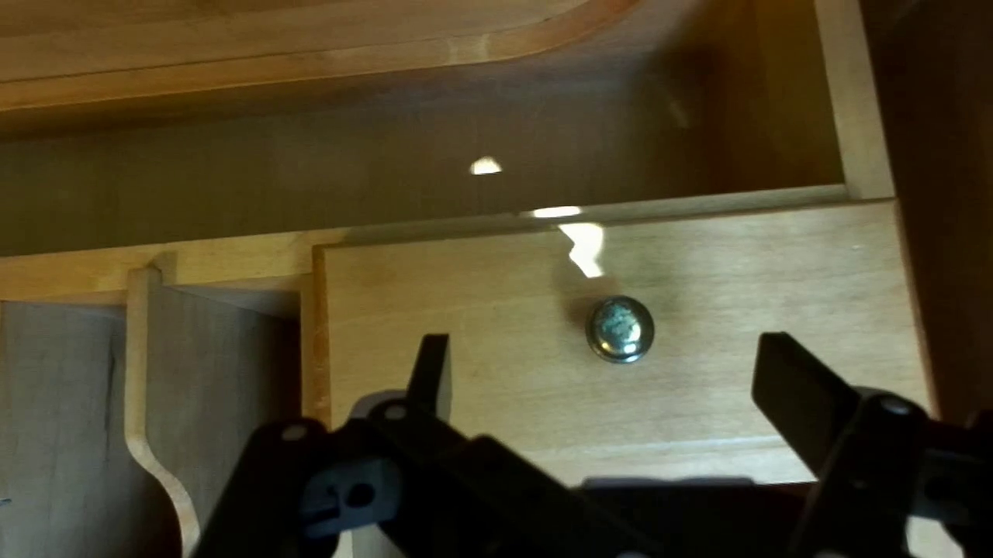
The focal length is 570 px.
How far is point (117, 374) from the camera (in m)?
0.287
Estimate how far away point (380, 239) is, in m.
0.216
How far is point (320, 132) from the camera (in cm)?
39.1
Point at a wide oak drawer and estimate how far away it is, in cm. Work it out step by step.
Pixel: (535, 333)
Edge pixels: (330, 384), (918, 335)
Span in pixels = √((918 − 330)² + (384 − 335)²) = 590 px
Real span ≈ 20.1 cm
Distance = focal length × real span / span in pixels = 570 × 20.1 / 590 = 19.4 cm
